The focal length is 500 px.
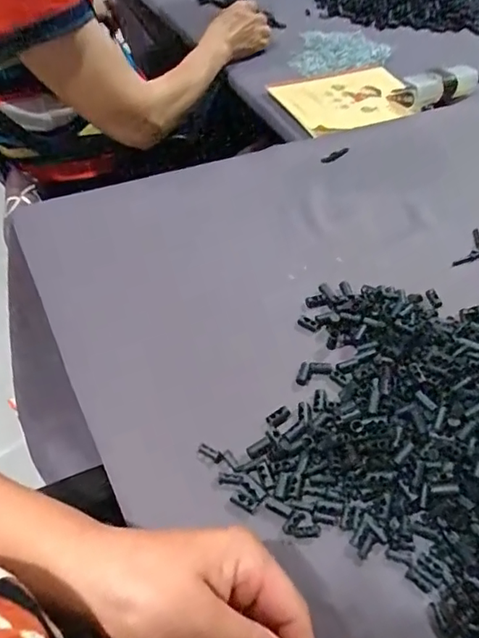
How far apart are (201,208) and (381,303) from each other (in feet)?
0.719

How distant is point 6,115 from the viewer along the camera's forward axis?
2.142 feet

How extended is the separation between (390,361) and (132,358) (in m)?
0.266

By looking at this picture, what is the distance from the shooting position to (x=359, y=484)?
1.151ft

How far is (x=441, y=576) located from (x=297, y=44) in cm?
86.9

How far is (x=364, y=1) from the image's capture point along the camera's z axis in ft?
3.373

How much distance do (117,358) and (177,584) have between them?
32.2 centimetres

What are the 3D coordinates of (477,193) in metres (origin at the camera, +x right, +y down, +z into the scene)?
(0.288, -0.152, 0.602)

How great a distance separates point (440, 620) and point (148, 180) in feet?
1.589

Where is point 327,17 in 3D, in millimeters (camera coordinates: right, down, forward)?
(176, -600, 1001)

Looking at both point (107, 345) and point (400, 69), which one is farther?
point (400, 69)

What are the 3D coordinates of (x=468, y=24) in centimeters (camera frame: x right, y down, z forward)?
(47.3, -60.9, 103.0)

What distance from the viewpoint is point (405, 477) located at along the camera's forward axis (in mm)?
348

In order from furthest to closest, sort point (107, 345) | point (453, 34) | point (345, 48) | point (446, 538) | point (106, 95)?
point (453, 34) > point (345, 48) > point (106, 95) > point (107, 345) > point (446, 538)

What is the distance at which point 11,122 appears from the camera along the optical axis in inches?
26.17

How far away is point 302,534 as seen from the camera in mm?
336

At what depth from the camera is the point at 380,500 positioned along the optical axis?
34.4 centimetres

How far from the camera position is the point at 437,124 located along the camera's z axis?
0.711m

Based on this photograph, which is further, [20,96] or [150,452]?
[20,96]

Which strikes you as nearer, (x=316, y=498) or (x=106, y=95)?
(x=316, y=498)

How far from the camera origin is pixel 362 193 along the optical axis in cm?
58.1

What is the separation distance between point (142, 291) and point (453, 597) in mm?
372

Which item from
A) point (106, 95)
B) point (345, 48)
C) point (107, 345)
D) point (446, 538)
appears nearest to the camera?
point (446, 538)
